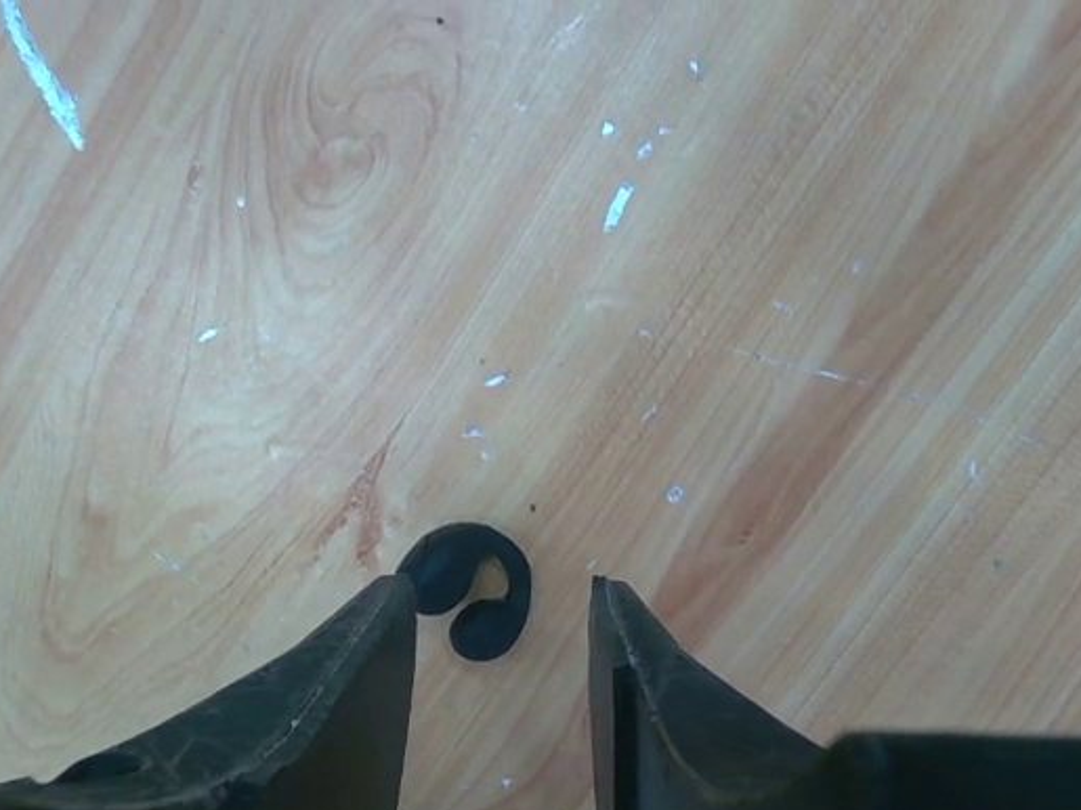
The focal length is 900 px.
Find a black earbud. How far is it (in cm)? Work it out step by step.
Location: (458, 546)
Endpoints: (427, 536), (520, 634)
Size in pixels = sqrt((520 - 427)**2 + (634 - 536)**2) = 135 px
True size ~ 2.7 cm
Distance from the camera = focal length * true size / size in pixels = 900 * 2.7 / 135 = 18.0 cm
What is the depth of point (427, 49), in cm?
15.7
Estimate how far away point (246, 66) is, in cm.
15.8
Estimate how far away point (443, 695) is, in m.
0.182
